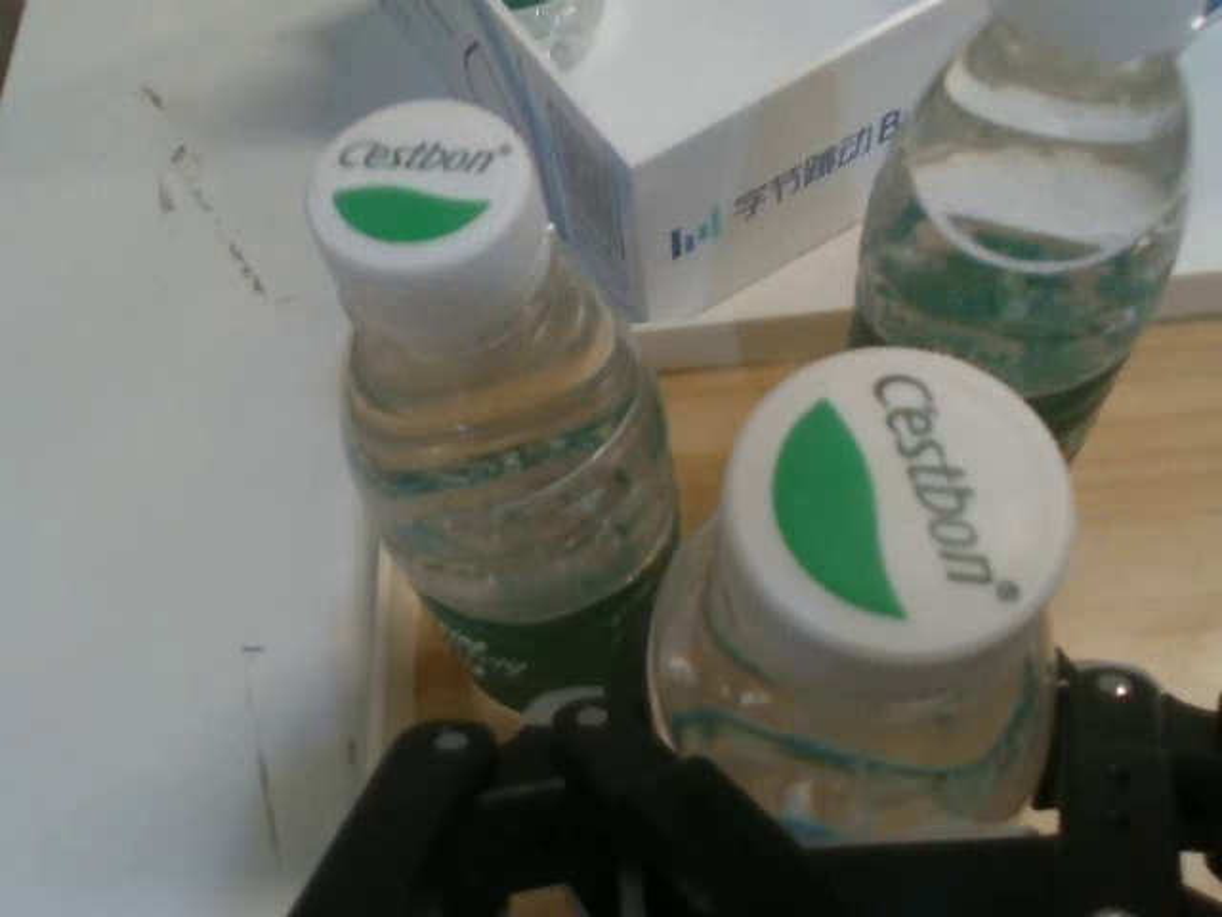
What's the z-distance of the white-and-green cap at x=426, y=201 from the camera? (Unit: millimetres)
156 mm

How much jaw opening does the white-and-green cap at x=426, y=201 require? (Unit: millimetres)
30 mm

